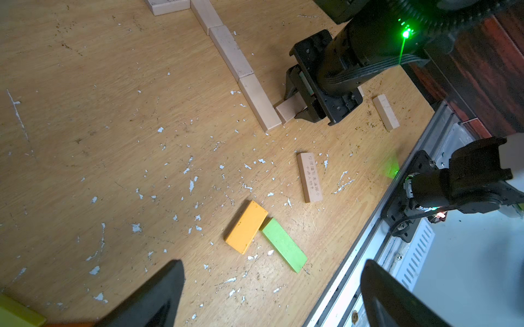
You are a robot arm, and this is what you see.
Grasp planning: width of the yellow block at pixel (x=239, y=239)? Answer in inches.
It measures about 1.1 in.
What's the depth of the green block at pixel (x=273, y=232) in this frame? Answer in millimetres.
About 253 mm from the camera.
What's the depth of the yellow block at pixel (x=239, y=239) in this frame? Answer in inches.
Roughly 9.2 in from the viewpoint.
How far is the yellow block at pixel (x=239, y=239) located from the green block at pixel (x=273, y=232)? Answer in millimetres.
It's about 48 mm.
